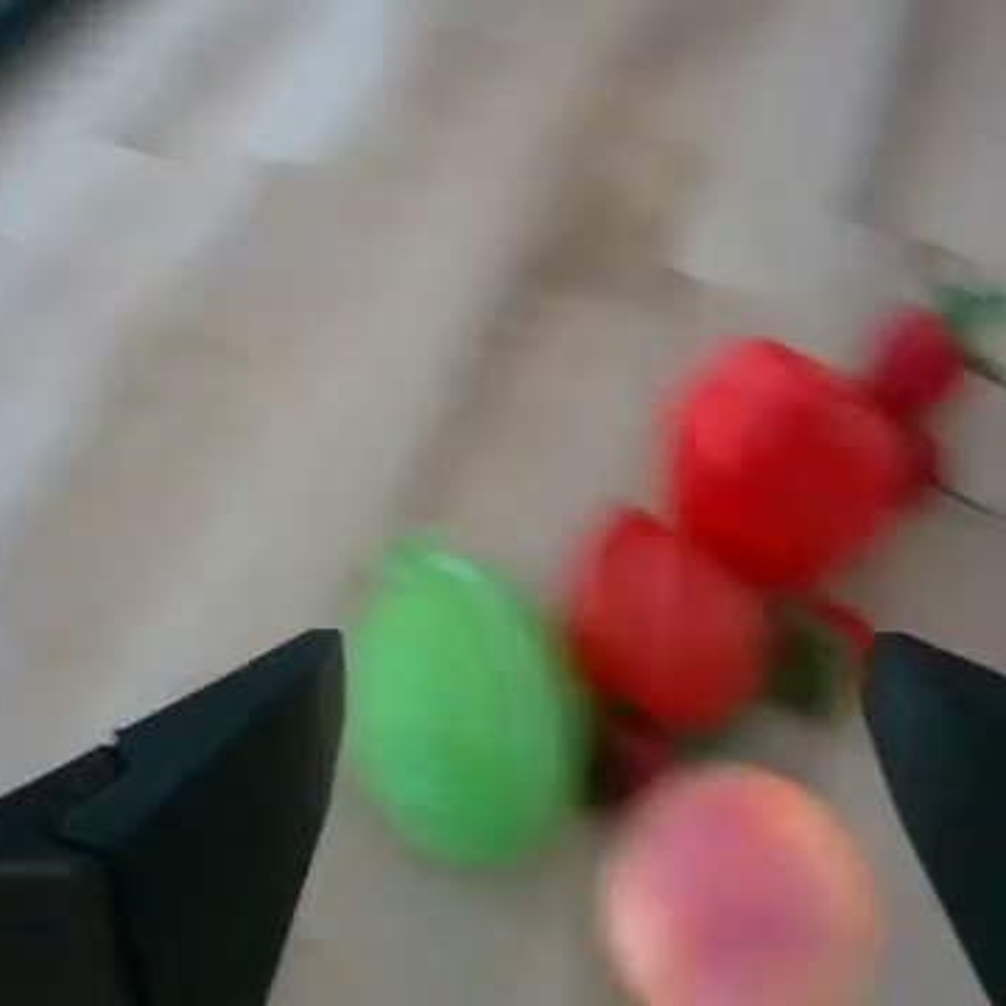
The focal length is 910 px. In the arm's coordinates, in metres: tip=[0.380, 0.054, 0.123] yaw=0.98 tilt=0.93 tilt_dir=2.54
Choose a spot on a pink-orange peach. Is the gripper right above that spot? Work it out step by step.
Pink-orange peach: at (744, 917)
Spot straight below the gripper: (564, 877)
Error right in the picture ≈ 0.030 m
Error up in the picture ≈ -0.016 m
Picture right, in the arm's axes = (cos(yaw), sin(yaw)) = (cos(0.98), sin(0.98)) = (0.557, 0.830)
Picture up, in the arm's axes = (-sin(yaw), cos(yaw)) = (-0.830, 0.557)
Move = error right × picture right + error up × picture up = 0.030 × (0.557, 0.830) + (-0.016) × (-0.830, 0.557) = (0.030, 0.016) m
New position = tip + move = (0.380, 0.054) + (0.030, 0.016) = (0.410, 0.070) m
Distance to move = √(0.030² + 0.016²) = 0.034 m
Lined up (within 0.02 m)? 0.034 ≥ 0.02, so no
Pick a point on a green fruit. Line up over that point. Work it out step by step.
Green fruit: at (465, 741)
Spot straight below the gripper: (564, 877)
Error right in the picture ≈ -0.021 m
Error up in the picture ≈ 0.017 m
Picture right, in the arm's axes = (cos(yaw), sin(yaw)) = (cos(0.98), sin(0.98)) = (0.557, 0.830)
Picture up, in the arm's axes = (-sin(yaw), cos(yaw)) = (-0.830, 0.557)
Move = error right × picture right + error up × picture up = -0.021 × (0.557, 0.830) + 0.017 × (-0.830, 0.557) = (-0.026, -0.008) m
New position = tip + move = (0.380, 0.054) + (-0.026, -0.008) = (0.354, 0.046) m
Distance to move = √((-0.026)² + (-0.008)²) = 0.027 m
Already lined up (within 0.02 m)? 0.027 ≥ 0.02, so no
